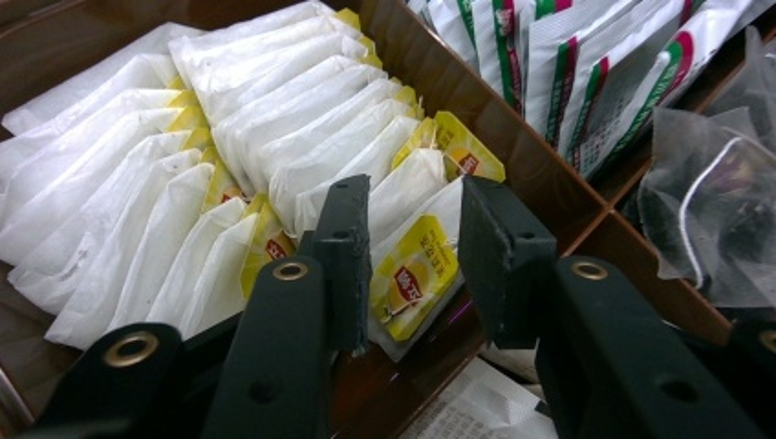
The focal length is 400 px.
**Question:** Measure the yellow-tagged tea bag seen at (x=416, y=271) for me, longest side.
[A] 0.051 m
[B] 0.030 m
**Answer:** [B]

